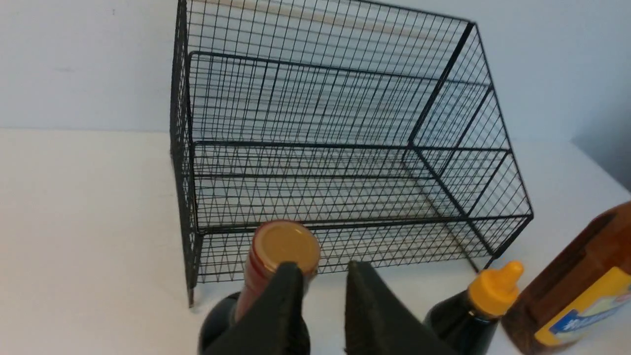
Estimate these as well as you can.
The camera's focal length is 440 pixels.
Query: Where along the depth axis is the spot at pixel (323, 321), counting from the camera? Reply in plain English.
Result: I'd estimate 45.8 cm.
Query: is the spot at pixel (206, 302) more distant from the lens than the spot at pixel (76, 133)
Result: No
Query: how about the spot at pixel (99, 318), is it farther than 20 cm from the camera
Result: Yes
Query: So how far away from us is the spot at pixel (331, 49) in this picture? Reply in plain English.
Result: 59.6 cm or so.
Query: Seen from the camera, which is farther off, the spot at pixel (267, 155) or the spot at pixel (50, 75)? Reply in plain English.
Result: The more distant is the spot at pixel (267, 155).
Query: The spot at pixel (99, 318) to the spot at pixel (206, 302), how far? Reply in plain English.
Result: 9.3 cm
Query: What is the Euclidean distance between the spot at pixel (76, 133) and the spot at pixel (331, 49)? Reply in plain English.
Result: It comes to 34.5 cm.
